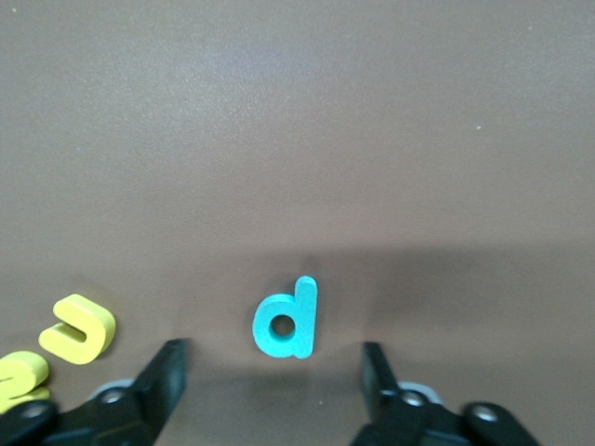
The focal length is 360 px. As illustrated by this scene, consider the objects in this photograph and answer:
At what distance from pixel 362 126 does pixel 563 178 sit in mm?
81

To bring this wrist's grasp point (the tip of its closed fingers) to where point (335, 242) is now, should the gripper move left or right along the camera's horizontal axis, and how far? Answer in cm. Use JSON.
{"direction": "right", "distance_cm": 2.5}

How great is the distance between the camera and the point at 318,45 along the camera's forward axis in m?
0.135

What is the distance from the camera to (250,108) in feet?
0.455

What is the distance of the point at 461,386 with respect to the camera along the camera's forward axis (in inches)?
5.85

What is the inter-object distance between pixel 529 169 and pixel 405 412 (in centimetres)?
10.2

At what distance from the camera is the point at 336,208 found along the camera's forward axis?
14.2cm

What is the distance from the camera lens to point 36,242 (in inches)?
5.81

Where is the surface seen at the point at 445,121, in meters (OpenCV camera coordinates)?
(0.056, -0.040, 0.137)

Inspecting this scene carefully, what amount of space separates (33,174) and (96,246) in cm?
3.8

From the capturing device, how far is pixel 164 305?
14.9cm

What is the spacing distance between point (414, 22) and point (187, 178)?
4.13 inches

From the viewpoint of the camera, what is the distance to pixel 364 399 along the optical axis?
145 millimetres

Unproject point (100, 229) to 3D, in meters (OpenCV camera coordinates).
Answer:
(-0.081, 0.002, 0.146)

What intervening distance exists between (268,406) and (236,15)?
0.518 feet

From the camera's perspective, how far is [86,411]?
4.13 inches

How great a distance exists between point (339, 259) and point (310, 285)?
1.6 cm

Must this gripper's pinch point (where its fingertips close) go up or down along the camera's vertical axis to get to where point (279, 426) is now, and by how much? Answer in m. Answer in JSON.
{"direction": "down", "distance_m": 0.027}

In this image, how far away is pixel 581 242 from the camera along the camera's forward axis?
0.140 meters

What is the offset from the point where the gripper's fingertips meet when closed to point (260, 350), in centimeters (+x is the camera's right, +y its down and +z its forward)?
(-0.5, -0.7, -1.4)

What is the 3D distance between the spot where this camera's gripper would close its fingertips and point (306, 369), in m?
0.019

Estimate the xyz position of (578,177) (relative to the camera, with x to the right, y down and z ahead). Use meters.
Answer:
(0.108, -0.018, 0.138)
